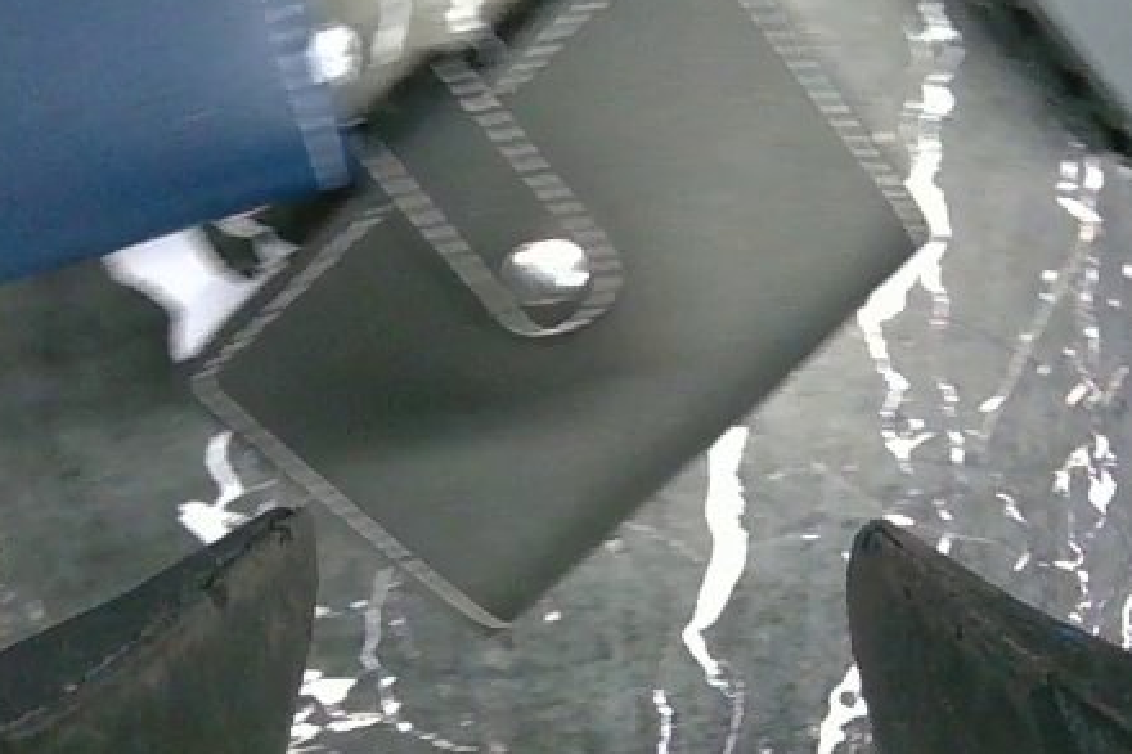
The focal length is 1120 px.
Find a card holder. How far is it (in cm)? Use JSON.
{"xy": [641, 137], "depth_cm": 16.3}
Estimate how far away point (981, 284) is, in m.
0.217
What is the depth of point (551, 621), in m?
0.218
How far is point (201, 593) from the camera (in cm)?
10.8
